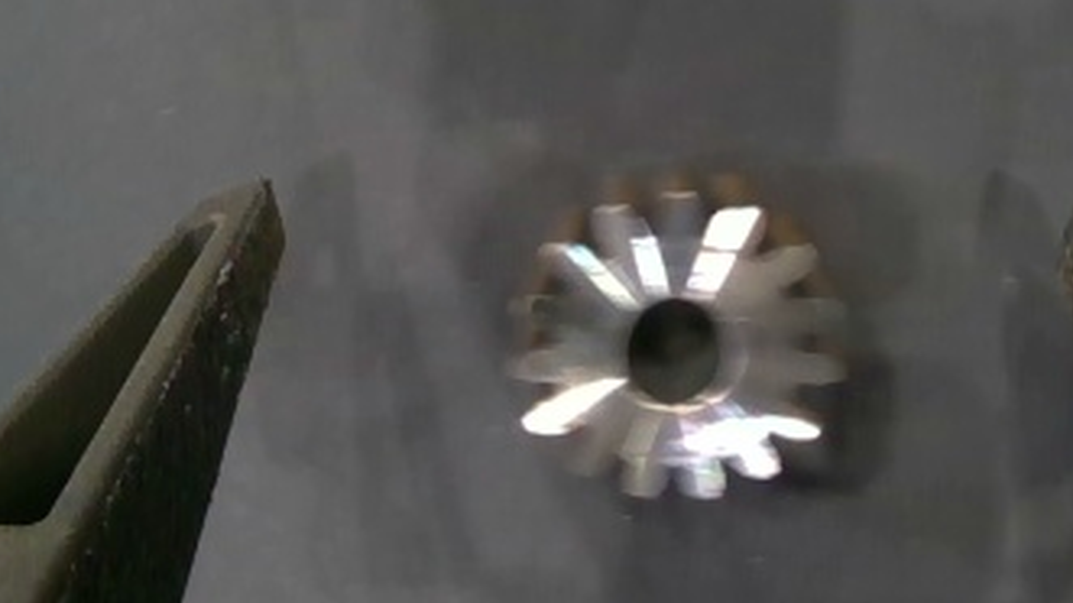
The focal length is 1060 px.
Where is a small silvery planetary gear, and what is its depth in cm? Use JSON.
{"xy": [653, 283], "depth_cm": 14.7}
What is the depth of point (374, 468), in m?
0.17
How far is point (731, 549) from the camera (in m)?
0.17
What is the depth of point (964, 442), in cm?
16.5
